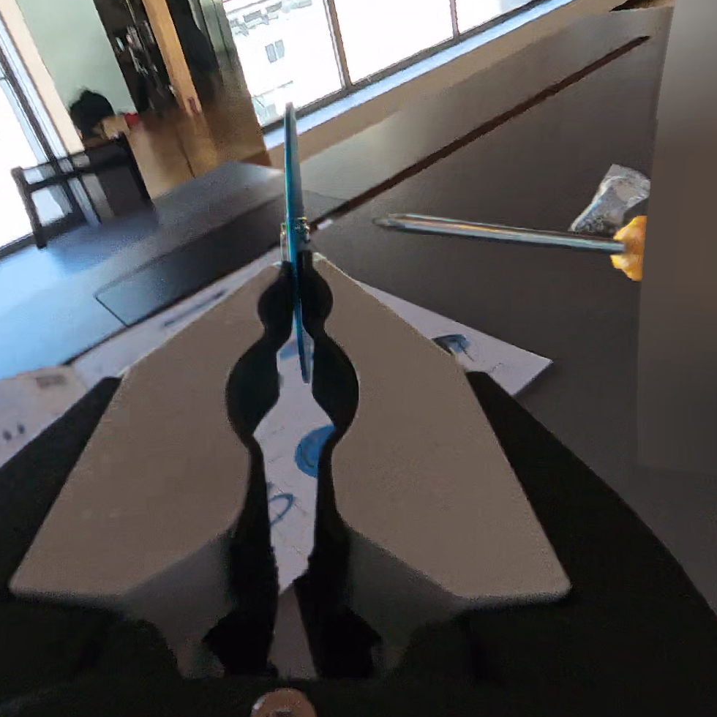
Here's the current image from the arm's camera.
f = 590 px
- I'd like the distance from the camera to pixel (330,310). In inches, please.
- 4.4 inches.
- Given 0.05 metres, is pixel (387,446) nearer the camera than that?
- No.
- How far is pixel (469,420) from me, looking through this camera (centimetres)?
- 8.9 centimetres.
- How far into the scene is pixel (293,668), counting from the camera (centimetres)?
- 24.2 centimetres.
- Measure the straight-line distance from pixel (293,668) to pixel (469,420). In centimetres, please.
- 19.5 centimetres.
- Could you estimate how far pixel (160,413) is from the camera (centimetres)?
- 8.7 centimetres.
